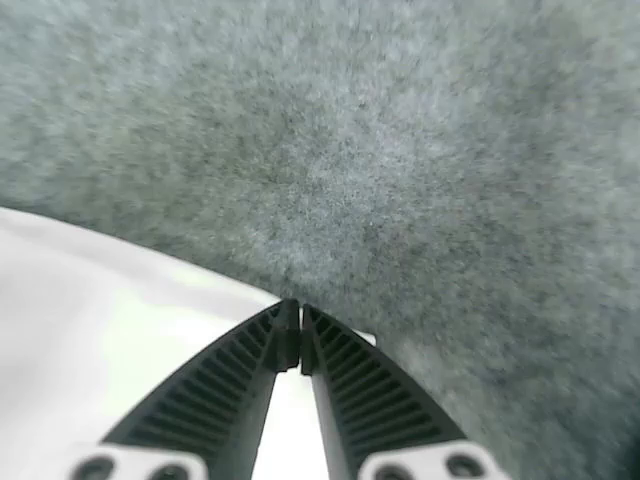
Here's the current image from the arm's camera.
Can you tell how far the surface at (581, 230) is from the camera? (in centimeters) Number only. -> 17.5
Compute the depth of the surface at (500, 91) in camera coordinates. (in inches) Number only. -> 6.9
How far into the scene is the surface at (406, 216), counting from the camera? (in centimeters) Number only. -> 17.2
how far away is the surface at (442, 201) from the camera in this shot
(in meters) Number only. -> 0.173
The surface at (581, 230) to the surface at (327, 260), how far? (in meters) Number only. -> 0.099
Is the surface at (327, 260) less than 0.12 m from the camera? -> no
